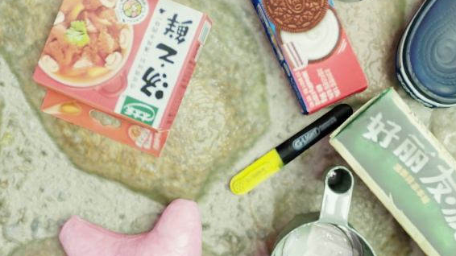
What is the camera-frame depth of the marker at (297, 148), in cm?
62.8
